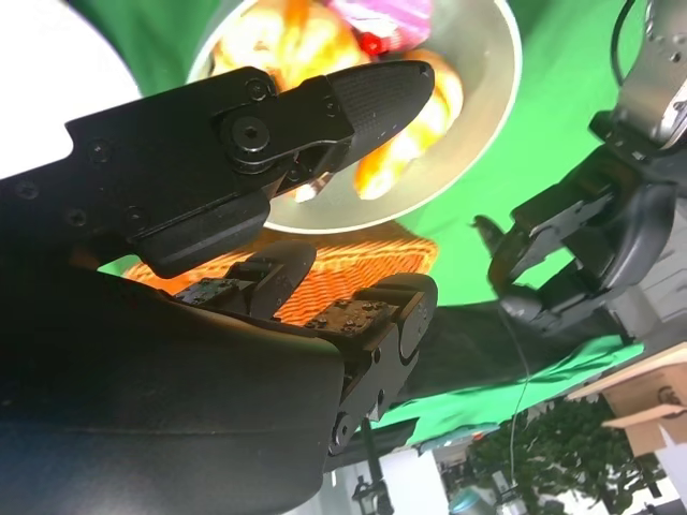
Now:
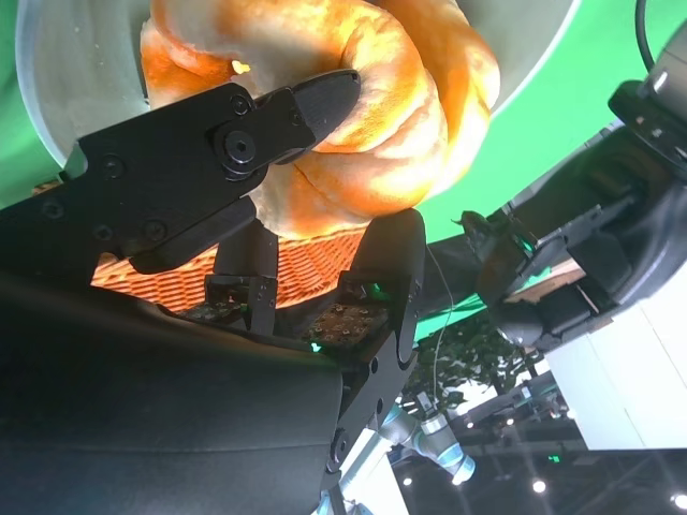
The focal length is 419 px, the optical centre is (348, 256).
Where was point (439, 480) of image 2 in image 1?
out of view
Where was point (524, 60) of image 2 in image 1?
[500, 106]
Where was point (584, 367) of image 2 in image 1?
out of view
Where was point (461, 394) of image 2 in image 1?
[561, 505]
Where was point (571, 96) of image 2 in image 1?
hidden
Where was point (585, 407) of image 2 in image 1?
out of view
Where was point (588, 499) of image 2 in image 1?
out of view
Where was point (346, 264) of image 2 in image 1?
hidden
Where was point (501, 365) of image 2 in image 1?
[611, 476]
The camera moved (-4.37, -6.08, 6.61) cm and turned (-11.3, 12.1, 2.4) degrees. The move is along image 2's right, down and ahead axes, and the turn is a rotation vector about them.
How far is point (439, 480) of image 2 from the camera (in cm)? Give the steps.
Same point in image 1: out of view, so can't triangulate
Depth ≈ 482.7 cm
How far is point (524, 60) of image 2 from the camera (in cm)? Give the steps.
Same point in image 1: (500, 106)
Lens distortion: small
With the camera's turn undone = (500, 106) rotated by (11.3, -12.1, -2.4) degrees = (407, 11)
Parallax in x = 407 - 524 = -117 px
Pixels from centre = 407 - 348 = 59 px
Depth = (focal length × move right - pixels from centre × move ahead) / parallax = (419 × (-4.37) - 59 × 6.61) / (-117) = (-1831.03 - 389.99) / (-117) = -2221.02 / (-117) = 19.0 cm
